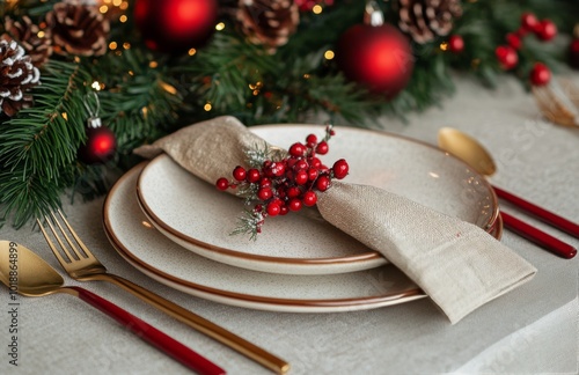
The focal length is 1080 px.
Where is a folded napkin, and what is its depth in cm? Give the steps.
Location: (374, 221)
Endpoints: (162, 138), (520, 284)
Size in pixels = sqrt((520 - 162)^2 + (284 - 138)^2) = 387 px
Physical size ≈ 23.9 cm
Distance = focal length * physical size / size in pixels = 1080 * 23.9 / 387 = 66.7 cm
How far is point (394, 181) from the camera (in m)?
0.789
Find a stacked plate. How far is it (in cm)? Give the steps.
Location: (288, 243)
Endpoints: (115, 247), (497, 205)
Size in pixels = sqrt((497 - 115)^2 + (247 - 205)^2) = 384 px
Physical size ≈ 24.8 cm
Distance = focal length * physical size / size in pixels = 1080 * 24.8 / 384 = 69.8 cm
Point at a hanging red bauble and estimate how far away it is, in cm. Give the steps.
Location: (375, 56)
Endpoints: (353, 26), (402, 88)
Size in pixels = sqrt((402 - 353)^2 + (88 - 26)^2) = 79 px
Physical size ≈ 6.7 cm
Distance = focal length * physical size / size in pixels = 1080 * 6.7 / 79 = 91.6 cm
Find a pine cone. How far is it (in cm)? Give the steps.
Location: (30, 39)
Endpoints: (8, 17), (49, 57)
Size in pixels = sqrt((49 - 8)^2 + (57 - 17)^2) = 57 px
Physical size ≈ 4.2 cm
Distance = focal length * physical size / size in pixels = 1080 * 4.2 / 57 = 79.6 cm
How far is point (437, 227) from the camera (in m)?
0.676
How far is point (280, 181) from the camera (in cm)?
71.4
